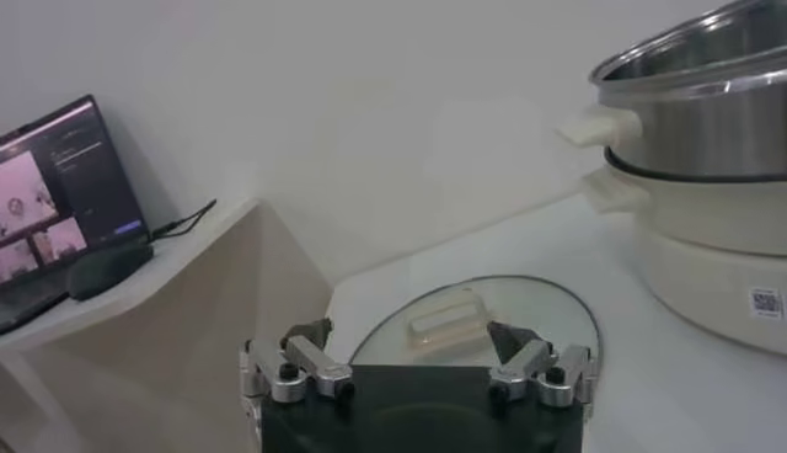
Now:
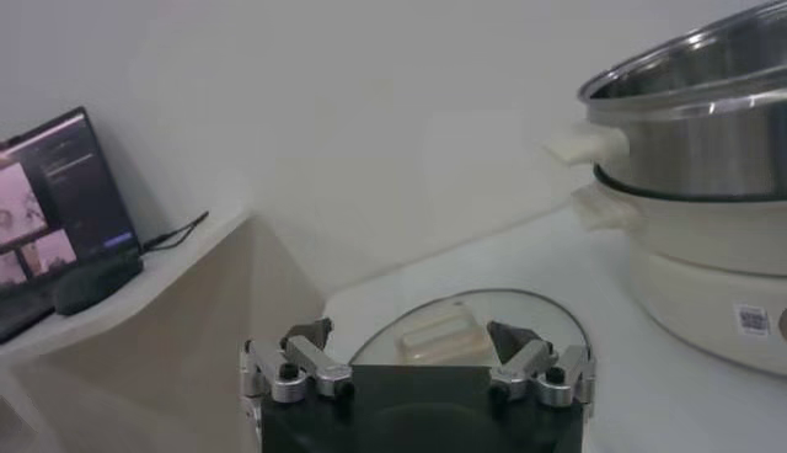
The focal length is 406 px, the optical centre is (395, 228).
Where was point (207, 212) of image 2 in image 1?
[214, 200]
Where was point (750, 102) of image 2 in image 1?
[767, 80]
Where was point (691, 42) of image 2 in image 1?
[706, 24]
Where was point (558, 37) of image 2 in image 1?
[568, 21]
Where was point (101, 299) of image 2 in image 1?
[113, 285]
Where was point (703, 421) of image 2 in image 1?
[713, 403]
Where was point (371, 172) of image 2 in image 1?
[379, 160]
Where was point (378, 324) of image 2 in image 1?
[385, 310]
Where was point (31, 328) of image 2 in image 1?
[45, 312]
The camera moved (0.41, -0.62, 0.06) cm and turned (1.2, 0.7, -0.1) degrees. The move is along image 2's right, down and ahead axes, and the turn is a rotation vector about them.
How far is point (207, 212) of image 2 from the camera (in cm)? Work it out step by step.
Same point in image 1: (214, 200)
Lens distortion: small
With the camera's turn undone = (214, 200) rotated by (-1.2, -0.7, 0.1) degrees = (208, 208)
Parallax in y = 208 - 212 = -4 px, too small to triangulate
Estimated depth ≈ 70.8 cm
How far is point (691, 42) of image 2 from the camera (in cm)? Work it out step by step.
Same point in image 1: (706, 24)
Lens distortion: small
With the camera's turn undone = (706, 24) rotated by (-1.2, -0.7, 0.1) degrees = (695, 37)
Parallax in y = 37 - 42 = -5 px, too small to triangulate
Estimated depth ≈ 38.7 cm
